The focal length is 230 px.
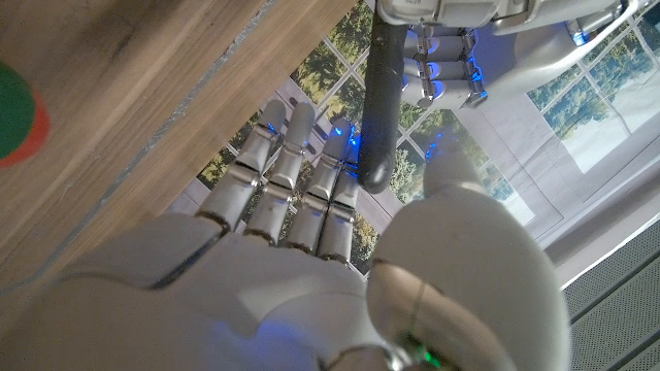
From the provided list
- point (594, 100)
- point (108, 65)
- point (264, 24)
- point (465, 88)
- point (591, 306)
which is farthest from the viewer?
point (591, 306)

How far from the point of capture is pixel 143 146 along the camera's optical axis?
0.988 ft

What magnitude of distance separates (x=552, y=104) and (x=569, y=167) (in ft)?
0.512

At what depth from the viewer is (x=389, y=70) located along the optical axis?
0.130 m

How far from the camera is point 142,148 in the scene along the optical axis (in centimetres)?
30.3

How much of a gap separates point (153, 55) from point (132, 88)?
0.037 meters

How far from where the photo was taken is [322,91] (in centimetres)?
54.4

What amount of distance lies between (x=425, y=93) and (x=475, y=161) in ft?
1.676

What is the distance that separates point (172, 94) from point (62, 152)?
0.359 feet

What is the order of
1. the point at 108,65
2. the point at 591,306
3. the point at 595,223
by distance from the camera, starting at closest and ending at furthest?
the point at 108,65 → the point at 595,223 → the point at 591,306

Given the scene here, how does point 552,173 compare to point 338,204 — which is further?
point 552,173

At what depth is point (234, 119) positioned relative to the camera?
0.471 metres

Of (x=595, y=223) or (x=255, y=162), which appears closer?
(x=255, y=162)

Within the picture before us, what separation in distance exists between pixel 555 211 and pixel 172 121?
857 mm

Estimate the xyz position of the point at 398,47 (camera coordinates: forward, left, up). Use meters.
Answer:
(0.134, -0.037, 0.078)

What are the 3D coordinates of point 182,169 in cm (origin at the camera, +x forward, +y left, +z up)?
(46.2, 30.4, 4.5)

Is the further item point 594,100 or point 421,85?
point 594,100

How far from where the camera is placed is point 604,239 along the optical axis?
0.594 m

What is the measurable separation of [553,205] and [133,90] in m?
0.859

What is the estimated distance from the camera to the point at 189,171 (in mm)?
501

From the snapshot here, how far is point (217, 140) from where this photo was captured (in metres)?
0.493

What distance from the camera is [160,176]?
410mm

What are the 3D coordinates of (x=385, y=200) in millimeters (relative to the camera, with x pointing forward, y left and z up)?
(603, -134, -16)
